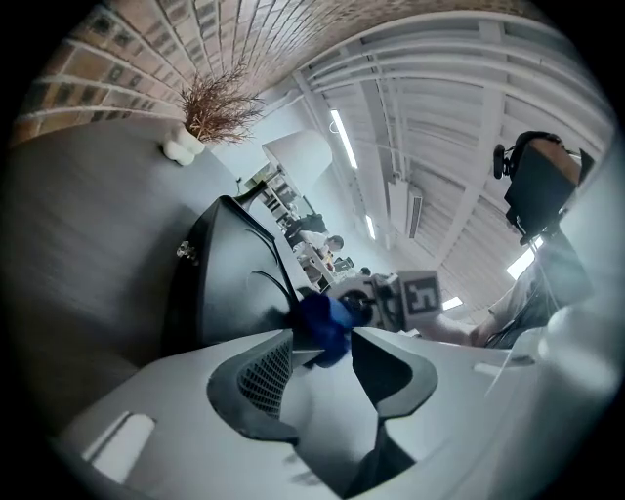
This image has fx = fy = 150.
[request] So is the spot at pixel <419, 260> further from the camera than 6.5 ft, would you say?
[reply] Yes.
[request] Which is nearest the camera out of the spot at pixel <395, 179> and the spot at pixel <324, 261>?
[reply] The spot at pixel <324, 261>.
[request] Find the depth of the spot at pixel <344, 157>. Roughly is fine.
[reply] 10 ft.
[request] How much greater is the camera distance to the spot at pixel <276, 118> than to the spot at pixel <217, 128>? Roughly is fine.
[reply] 7 ft.
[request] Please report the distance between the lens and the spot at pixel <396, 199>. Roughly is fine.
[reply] 9 ft.
